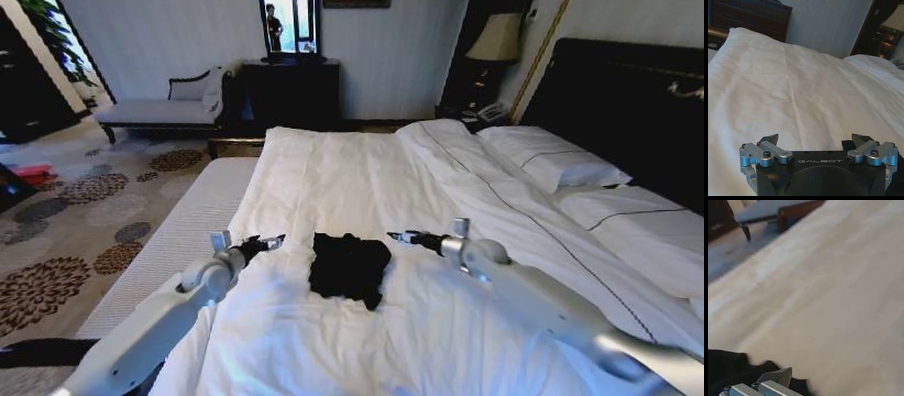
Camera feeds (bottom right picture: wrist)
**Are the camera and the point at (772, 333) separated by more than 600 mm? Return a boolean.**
false

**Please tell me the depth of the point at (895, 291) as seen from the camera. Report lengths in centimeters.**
It's 44.9 cm away.

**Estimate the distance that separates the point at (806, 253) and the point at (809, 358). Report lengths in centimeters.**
Close to 38.3 cm.

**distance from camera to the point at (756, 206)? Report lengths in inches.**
Approximately 150.7 in.

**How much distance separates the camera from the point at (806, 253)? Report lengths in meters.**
0.731 m, roughly.

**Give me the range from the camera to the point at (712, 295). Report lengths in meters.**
It's 0.758 m away.

